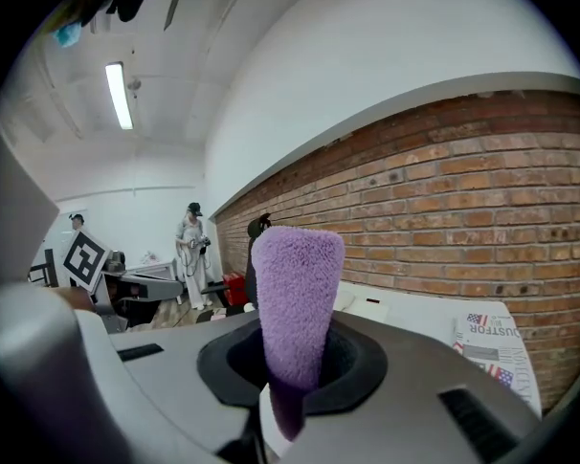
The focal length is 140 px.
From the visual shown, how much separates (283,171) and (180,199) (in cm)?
270.0

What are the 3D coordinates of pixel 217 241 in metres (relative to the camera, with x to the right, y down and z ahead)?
(-1.493, 0.194, 2.819)

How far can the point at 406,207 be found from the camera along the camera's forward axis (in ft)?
1.434

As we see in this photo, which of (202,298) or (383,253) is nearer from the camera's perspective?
(383,253)

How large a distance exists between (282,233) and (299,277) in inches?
0.83

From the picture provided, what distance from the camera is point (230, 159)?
1.391 meters

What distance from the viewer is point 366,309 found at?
0.329 metres

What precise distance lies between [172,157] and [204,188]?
3.201ft

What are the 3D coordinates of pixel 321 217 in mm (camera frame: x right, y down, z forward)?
(166, -77, 755)

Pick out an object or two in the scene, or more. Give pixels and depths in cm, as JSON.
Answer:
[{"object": "purple cloth", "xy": [294, 288], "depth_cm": 5.9}]

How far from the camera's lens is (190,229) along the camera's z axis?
1.916m

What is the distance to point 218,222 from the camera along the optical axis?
2.604m

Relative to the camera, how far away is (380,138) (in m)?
0.466

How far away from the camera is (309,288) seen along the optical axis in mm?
60

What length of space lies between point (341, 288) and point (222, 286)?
3.270 feet

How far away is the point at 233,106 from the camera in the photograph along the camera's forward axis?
4.247 ft

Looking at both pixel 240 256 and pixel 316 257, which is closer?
pixel 316 257

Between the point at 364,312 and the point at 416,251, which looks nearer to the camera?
the point at 364,312
